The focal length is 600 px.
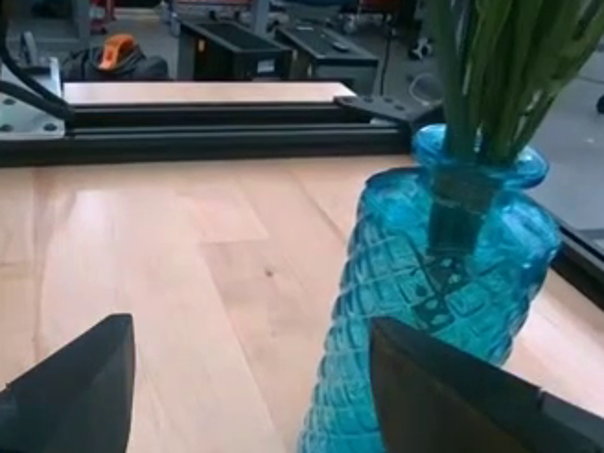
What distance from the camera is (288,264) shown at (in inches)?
13.46

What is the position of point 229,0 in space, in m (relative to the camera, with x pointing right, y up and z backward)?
(-0.468, 1.422, -3.743)

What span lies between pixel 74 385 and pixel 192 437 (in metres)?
0.168

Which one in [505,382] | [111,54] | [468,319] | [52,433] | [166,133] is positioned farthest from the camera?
[111,54]

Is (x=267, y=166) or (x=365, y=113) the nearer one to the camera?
(x=267, y=166)

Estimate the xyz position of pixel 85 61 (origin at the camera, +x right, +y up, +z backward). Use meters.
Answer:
(-0.561, 0.429, -1.478)

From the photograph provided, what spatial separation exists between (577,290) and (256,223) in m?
0.187

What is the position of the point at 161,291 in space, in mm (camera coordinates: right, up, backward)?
(-73, -34, -300)

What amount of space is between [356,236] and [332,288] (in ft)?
0.519

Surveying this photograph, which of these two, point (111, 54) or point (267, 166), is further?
point (111, 54)

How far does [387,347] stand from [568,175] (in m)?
2.941

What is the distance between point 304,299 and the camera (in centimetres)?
31.7

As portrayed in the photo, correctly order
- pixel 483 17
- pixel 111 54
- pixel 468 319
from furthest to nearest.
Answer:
pixel 111 54
pixel 468 319
pixel 483 17

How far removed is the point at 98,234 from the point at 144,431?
0.479ft

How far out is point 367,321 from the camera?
173 mm

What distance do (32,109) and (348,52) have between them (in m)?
1.836

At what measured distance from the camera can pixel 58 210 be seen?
1.145 feet

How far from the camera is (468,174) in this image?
15.1 cm

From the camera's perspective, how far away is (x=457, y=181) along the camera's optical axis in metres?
0.152

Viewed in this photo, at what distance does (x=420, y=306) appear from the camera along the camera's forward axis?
162 mm

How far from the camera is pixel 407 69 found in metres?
3.874

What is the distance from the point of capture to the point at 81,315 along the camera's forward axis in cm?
27.3

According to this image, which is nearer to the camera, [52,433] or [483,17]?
[52,433]
